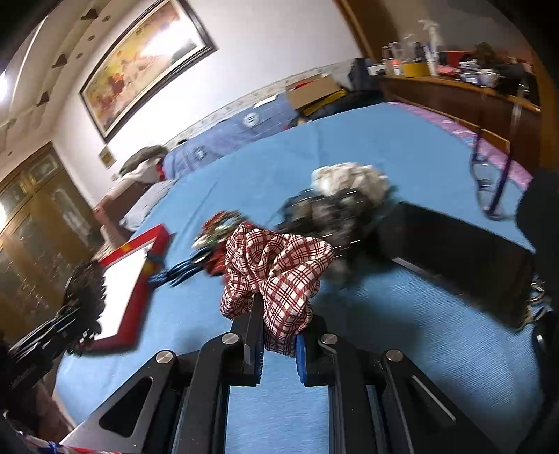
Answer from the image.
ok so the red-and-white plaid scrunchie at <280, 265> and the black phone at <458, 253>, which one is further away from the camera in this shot From the camera's viewpoint, the farther of the red-and-white plaid scrunchie at <280, 265> and the black phone at <458, 253> is the black phone.
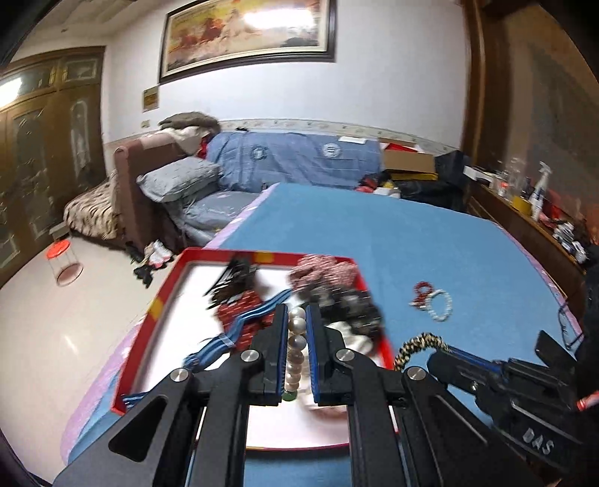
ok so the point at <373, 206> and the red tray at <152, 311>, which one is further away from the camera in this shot From the camera's viewpoint, the farther of the point at <373, 206> and the red tray at <152, 311> is the point at <373, 206>.
